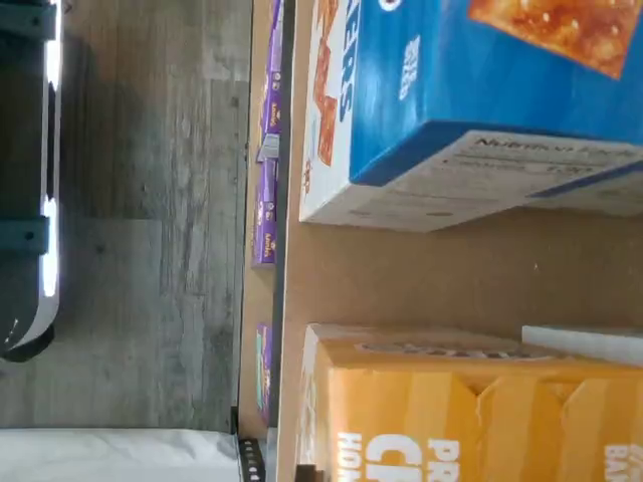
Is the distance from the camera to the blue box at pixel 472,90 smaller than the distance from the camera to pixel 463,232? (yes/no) yes
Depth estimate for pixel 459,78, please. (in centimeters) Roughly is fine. That's 12 cm.
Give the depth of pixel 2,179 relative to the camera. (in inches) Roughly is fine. The depth is 27 in.
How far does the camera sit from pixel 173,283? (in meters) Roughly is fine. Depth: 1.03 m.
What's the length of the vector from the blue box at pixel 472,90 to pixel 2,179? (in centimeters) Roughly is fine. About 68 cm apart.
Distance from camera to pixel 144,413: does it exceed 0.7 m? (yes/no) yes
